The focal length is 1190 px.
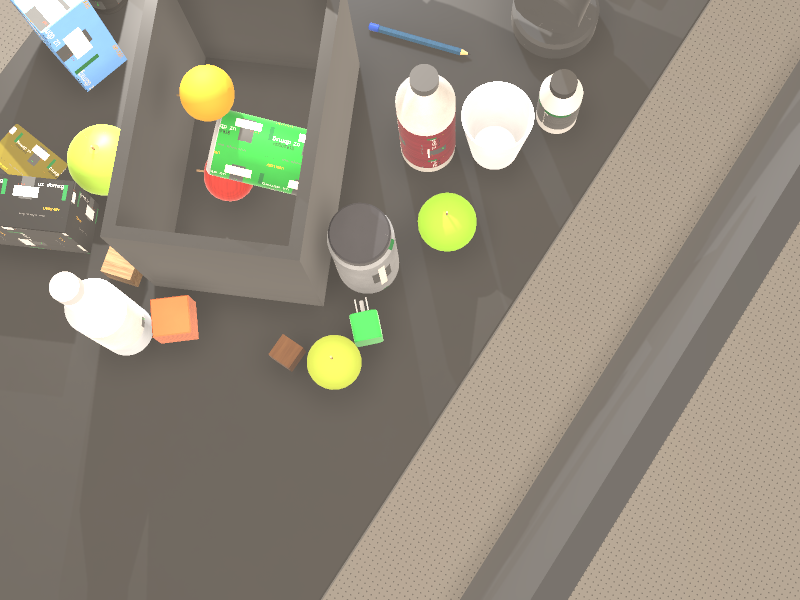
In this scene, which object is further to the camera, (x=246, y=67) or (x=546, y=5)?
(x=246, y=67)

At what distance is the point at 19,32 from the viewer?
243.3 cm

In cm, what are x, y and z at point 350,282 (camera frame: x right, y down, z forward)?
(-5.5, -2.0, 132.7)

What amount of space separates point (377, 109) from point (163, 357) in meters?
0.386

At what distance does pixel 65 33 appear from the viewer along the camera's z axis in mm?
1307

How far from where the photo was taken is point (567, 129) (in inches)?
54.93

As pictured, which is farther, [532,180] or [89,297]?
[532,180]

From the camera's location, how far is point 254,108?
4.661 ft

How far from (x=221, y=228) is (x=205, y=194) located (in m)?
0.047

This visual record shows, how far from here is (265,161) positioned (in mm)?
1281

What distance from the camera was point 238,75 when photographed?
4.693 feet

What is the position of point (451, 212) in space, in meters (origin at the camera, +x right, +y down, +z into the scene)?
(0.057, -0.098, 1.322)

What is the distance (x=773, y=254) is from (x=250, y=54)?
2.585ft

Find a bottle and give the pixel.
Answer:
(426, 119)

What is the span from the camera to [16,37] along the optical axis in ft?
7.975

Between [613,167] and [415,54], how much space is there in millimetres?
976

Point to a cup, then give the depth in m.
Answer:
[497,123], 1.396 m

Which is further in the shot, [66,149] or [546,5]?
[66,149]

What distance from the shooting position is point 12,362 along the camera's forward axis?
137.2 cm
